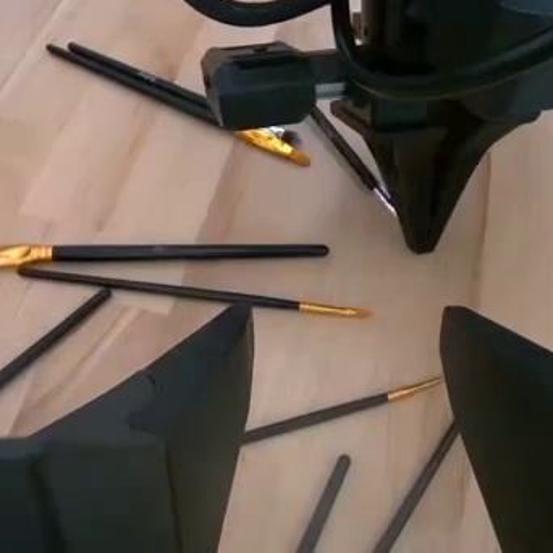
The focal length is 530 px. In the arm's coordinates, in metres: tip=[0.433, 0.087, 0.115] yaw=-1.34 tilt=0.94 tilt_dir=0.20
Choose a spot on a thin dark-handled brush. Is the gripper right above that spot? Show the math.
Thin dark-handled brush: pixel (193, 293)
Spot straight below the gripper: (320, 474)
Offset right in the picture ≈ -0.058 m
Offset up in the picture ≈ 0.076 m
Picture right, in the arm's axes = (cos(yaw), sin(yaw)) = (cos(-1.34), sin(-1.34)) = (0.229, -0.973)
Picture up, in the arm's axes = (-sin(yaw), cos(yaw)) = (0.973, 0.229)
Move = offset right × picture right + offset up × picture up = -0.058 × (0.229, -0.973) + 0.076 × (0.973, 0.229) = (0.061, 0.074) m
New position = tip + move = (0.433, 0.087) + (0.061, 0.074) = (0.494, 0.161) m
Length of the move = √(0.061² + 0.074²) = 0.096 m
Lined up (within 0.02 m)? 0.096 ≥ 0.02, so no
